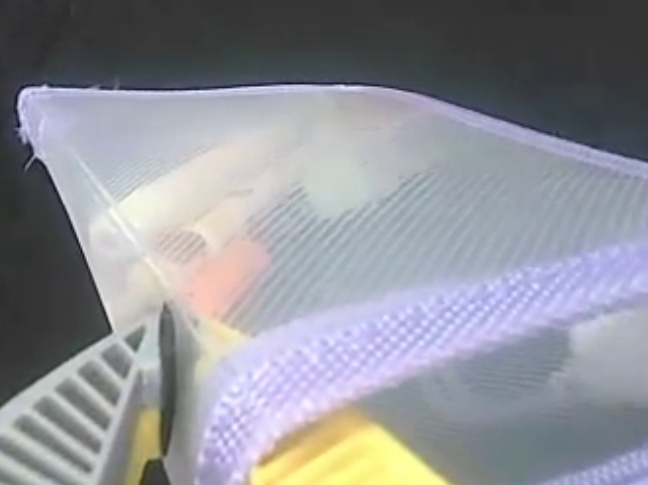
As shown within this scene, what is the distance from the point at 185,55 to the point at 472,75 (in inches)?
3.90

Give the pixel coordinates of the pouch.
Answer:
(446, 207)

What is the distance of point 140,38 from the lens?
0.28 m

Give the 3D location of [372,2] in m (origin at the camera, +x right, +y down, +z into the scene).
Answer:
(0.016, -0.081, 0.299)

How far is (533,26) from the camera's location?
1.034 ft

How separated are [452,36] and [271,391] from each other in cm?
22.6

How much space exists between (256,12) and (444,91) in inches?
2.73

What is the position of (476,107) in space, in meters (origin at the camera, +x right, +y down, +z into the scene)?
(0.052, -0.046, 0.307)

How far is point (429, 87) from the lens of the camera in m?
0.30

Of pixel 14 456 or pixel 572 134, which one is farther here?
pixel 572 134

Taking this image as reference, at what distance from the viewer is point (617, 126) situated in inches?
12.66

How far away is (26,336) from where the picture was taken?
25.9cm

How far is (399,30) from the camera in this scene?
301mm

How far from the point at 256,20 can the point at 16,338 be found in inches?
4.91

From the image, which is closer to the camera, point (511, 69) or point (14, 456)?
point (14, 456)

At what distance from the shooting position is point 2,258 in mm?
259

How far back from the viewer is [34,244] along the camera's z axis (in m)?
0.26
